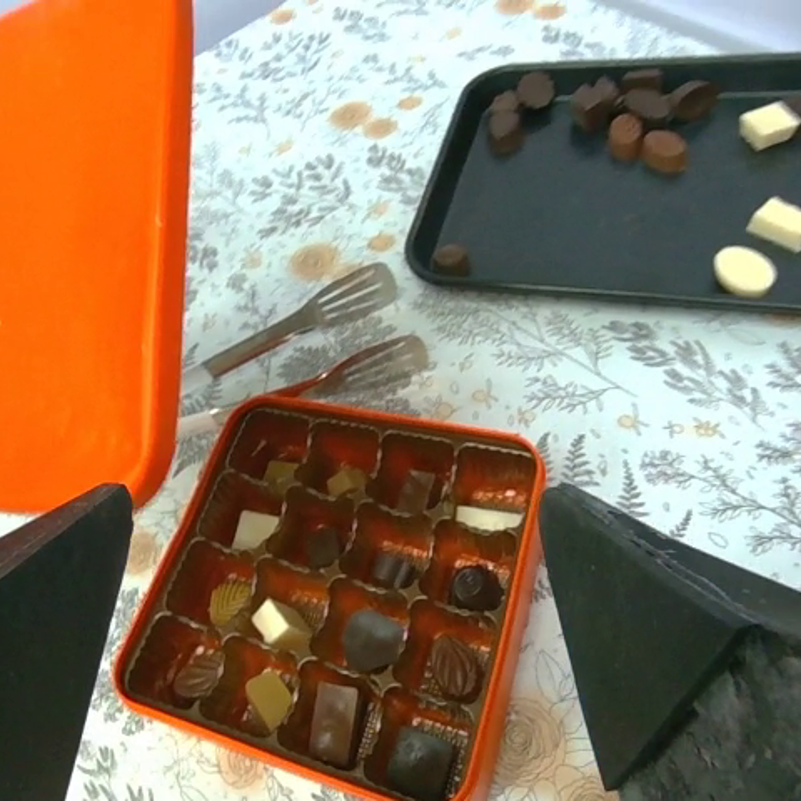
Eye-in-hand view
To pass between the lid @ <15, 366> and the fork-like utensil @ <359, 292> without going around either, which side of the fork-like utensil @ <359, 292> should the fingers skim past, left or right? Format: JSON
=> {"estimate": "left"}
Does the fork-like utensil @ <359, 292> fail to be farther from the lens than the lid @ <15, 366>? Format: JSON
=> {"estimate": "no"}
Of the lid @ <15, 366> and the fork-like utensil @ <359, 292>, is the lid @ <15, 366> the one that isn't nearer the camera? Format: JSON
=> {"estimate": "no"}
If the lid @ <15, 366> were shoved to the left across the picture, would it head toward the edge or the middle? Format: JSON
=> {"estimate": "the edge"}
